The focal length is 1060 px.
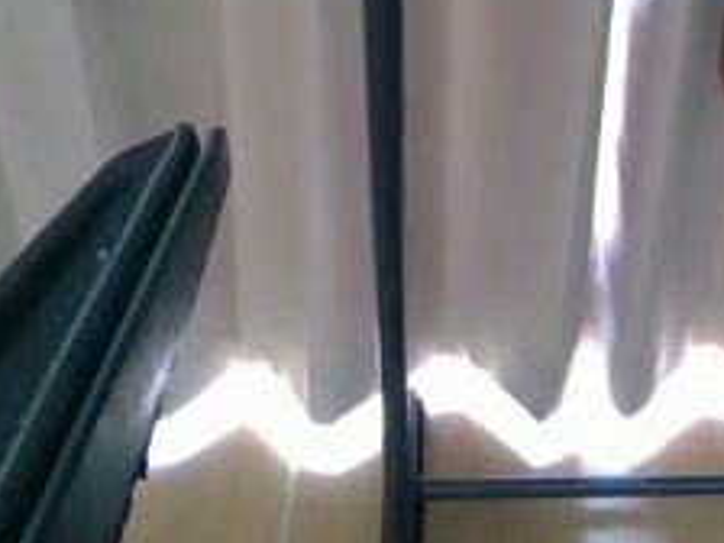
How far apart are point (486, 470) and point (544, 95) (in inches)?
14.71

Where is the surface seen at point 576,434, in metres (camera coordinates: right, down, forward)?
(0.205, 0.154, 0.997)

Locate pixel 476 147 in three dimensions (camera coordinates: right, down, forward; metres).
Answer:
(0.096, -0.104, 0.865)

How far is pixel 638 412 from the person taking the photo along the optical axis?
99.1 cm

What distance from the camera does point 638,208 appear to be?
848 millimetres

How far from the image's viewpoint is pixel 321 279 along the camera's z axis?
0.937m

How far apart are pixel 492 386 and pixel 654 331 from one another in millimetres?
170

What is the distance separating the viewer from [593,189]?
0.835 metres

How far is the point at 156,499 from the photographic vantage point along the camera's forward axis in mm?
1012

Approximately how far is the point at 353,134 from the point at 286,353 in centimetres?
26.7

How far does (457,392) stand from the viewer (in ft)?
3.403

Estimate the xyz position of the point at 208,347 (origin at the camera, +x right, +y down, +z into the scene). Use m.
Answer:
(-0.139, 0.069, 1.032)

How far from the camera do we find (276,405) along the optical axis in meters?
1.050

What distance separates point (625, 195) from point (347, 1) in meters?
0.272

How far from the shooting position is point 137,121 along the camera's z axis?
0.833 m

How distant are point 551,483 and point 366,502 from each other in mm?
167

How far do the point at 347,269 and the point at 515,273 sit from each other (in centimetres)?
14.6

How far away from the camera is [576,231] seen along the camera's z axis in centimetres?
86.5
